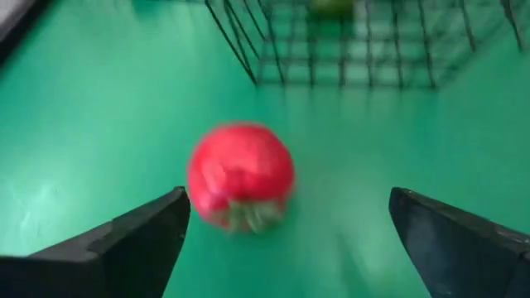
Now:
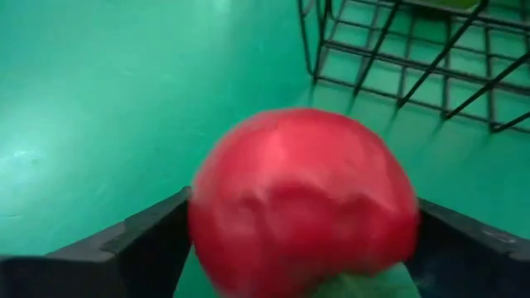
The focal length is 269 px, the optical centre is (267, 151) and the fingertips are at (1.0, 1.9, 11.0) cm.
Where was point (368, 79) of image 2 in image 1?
[289, 73]
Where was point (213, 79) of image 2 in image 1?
[193, 99]
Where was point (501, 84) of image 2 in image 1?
[375, 59]
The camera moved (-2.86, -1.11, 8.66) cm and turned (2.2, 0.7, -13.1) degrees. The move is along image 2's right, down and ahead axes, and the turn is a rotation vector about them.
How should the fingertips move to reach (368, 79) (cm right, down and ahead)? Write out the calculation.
Match in image 1: (289, 73)
Lens distortion: small
With the camera's turn undone = (289, 73) rotated by (-2.2, -0.7, 13.1) degrees = (301, 91)
Disparity in x = 301 - 368 = -67 px
Pixels from centre = 301 - 267 = 34 px
Depth = (focal length · move right - pixels from centre · move ahead) / disparity = (269 · (-2.86) - 34 · 8.66) / (-67) = (-769.34 - 294.44) / (-67) = -1063.78 / (-67) = 15.9 cm
Right of the camera = (x - centre x) · depth / focal length = (368 - 267) · 15.9 / 269 = 6.0 cm
Down from the camera = (y - centre y) · depth / focal length = (79 - 151) · 15.9 / 269 = -4.3 cm
Offset = (right, down, depth) - fingertips = (6.0, -4.3, 15.9) - (1.0, 1.9, 11.0) = (5.0, -6.2, 4.9) cm
Is that point where the fingertips would close? no
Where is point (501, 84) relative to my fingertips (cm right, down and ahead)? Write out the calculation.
Match in image 1: (375, 59)
Lens distortion: small
With the camera's turn undone = (375, 59) rotated by (-2.2, -0.7, 13.1) degrees = (387, 97)
Disparity in x = 387 - 501 = -114 px
Pixels from centre = 387 - 267 = 120 px
Depth = (focal length · move right - pixels from centre · move ahead) / disparity = (269 · (-2.86) - 120 · 8.66) / (-114) = (-769.34 - 1039.2) / (-114) = -1808.54 / (-114) = 15.9 cm
Right of the camera ≈ 14.0 cm
Down from the camera ≈ -4.1 cm
Offset = (right, down, depth) - fingertips = (14.0, -4.1, 15.9) - (1.0, 1.9, 11.0) = (13.0, -6.0, 4.9) cm
Is that point where the fingertips would close? no
